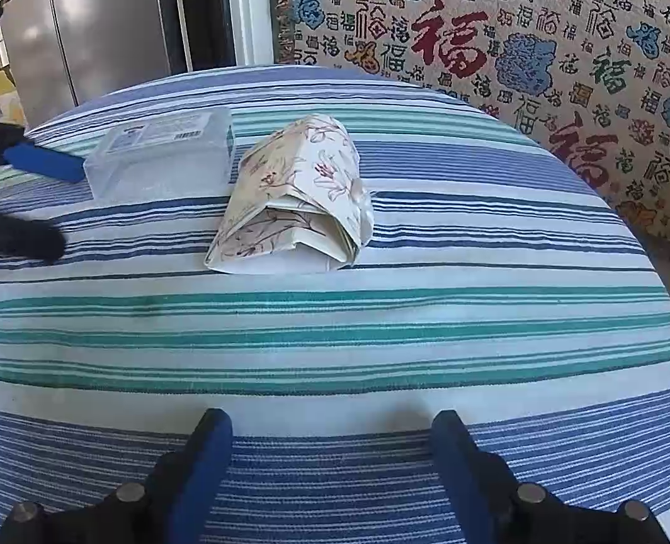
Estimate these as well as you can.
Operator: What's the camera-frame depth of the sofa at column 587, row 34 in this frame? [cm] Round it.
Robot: Roughly 37 centimeters from the viewpoint.
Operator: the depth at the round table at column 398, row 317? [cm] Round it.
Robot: The depth is 13 centimeters.
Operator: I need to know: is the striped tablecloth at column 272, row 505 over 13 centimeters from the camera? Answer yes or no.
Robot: no
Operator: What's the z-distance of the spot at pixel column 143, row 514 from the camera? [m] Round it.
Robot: That's 0.06 meters.
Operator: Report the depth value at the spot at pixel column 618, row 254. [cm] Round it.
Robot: It's about 17 centimeters away.
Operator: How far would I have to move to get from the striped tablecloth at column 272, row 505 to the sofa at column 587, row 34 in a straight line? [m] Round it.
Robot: About 0.61 meters apart.
